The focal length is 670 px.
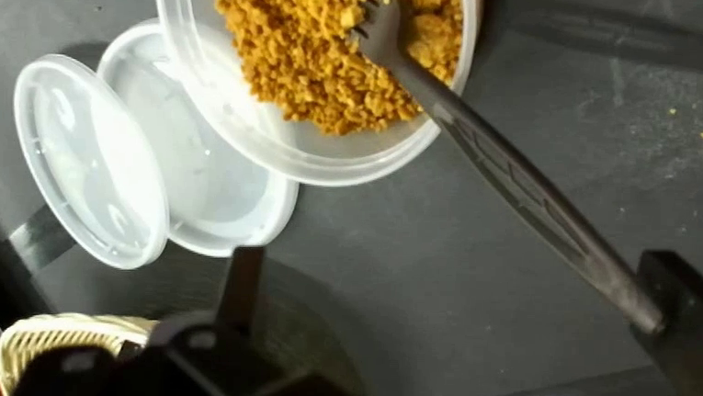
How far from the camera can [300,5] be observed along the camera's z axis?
0.25m

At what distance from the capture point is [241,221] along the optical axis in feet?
1.09

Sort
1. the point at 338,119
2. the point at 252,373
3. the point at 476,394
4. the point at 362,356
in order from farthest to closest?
the point at 362,356
the point at 476,394
the point at 338,119
the point at 252,373

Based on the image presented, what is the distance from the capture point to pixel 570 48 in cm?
22.3

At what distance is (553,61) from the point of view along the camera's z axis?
0.23 m

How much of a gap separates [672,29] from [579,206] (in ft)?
0.22

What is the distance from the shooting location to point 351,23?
24.0 cm

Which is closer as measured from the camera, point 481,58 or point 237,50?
point 481,58

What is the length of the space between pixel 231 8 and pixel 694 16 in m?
0.16

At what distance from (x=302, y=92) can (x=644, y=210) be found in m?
0.13

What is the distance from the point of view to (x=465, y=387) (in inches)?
12.12

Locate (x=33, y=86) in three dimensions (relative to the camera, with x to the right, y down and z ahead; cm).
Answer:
(-17.1, -6.0, 35.7)

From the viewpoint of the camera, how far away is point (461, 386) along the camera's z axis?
309 mm

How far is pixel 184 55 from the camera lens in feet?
0.83

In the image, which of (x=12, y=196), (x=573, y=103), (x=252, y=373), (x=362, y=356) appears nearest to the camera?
(x=252, y=373)

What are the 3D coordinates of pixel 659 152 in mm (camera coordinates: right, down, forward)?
(101, -15, 225)

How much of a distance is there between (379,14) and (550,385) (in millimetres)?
168

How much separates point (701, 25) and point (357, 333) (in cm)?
19.8

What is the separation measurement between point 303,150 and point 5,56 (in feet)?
0.70

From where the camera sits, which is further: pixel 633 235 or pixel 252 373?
pixel 633 235

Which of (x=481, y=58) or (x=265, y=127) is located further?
(x=265, y=127)

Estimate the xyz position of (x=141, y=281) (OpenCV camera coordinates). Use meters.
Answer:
(-0.126, 0.050, 0.400)

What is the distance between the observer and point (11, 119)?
39.2 cm
